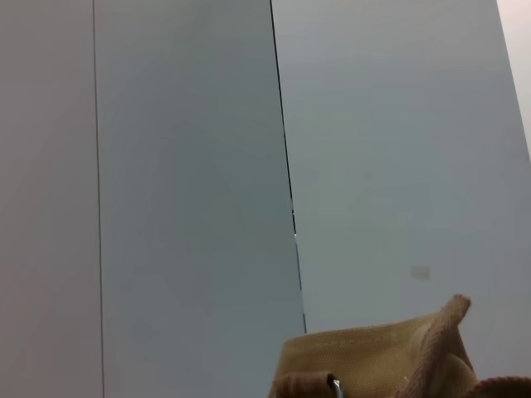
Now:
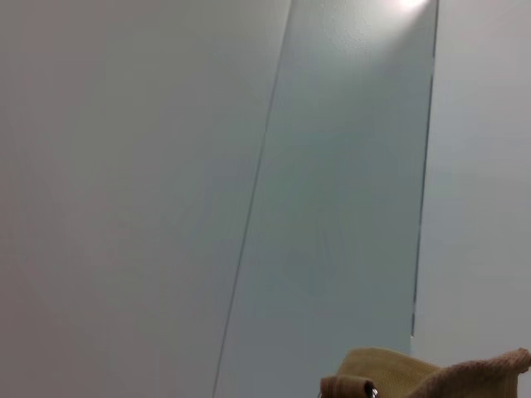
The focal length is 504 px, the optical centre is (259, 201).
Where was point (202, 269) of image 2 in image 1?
[62, 228]
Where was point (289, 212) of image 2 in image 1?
[149, 144]
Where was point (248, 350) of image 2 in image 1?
[137, 297]
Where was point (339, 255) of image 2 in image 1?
[213, 177]
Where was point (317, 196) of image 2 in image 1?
[175, 121]
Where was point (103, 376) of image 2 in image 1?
out of view
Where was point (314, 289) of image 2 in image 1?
[194, 218]
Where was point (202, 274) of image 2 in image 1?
[63, 233]
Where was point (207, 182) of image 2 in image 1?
[40, 130]
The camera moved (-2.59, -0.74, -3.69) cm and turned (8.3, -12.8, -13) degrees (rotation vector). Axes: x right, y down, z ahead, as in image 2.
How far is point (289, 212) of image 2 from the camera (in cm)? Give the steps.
Same point in image 1: (149, 144)
Lens distortion: small
Corrected for the turn = (149, 144) rotated by (-8.3, 12.8, 13) degrees = (270, 207)
Shift in x = 270 - 289 = -19 px
Pixels from centre = 270 - 259 = 11 px
Depth = (focal length * move right - pixels from centre * move ahead) / shift = (504 * (-2.59) - 11 * (-3.69)) / (-19) = (-1305.36 - (-40.59)) / (-19) = -1264.77 / (-19) = 66.6 cm
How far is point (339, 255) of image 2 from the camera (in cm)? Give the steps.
Same point in image 1: (213, 177)
Lens distortion: small
Corrected for the turn = (213, 177) rotated by (-8.3, 12.8, 13) degrees = (324, 253)
Shift in x = 324 - 339 = -15 px
Pixels from centre = 324 - 259 = 65 px
Depth = (focal length * move right - pixels from centre * move ahead) / shift = (504 * (-2.59) - 65 * (-3.69)) / (-15) = (-1305.36 - (-239.85)) / (-15) = -1065.51 / (-15) = 71.0 cm
